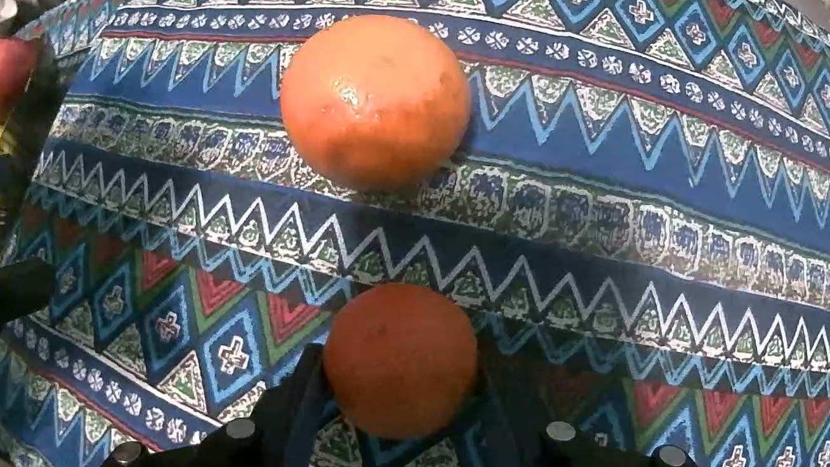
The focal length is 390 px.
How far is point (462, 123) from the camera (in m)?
0.121
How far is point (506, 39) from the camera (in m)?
0.158
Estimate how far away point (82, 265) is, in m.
0.154
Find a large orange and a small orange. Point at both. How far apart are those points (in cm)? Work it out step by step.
Large orange: at (375, 100), depth ≈ 10.7 cm
Small orange: at (401, 359), depth ≈ 9.5 cm
Gap in the image plane ≈ 7.1 cm
Depth gap = 10.7 - 9.5 = 1.2 cm
Straight-line distance = √(gap in the image plane² + depth gap²) = √(7.1² + 1.2²) = 7.2 cm
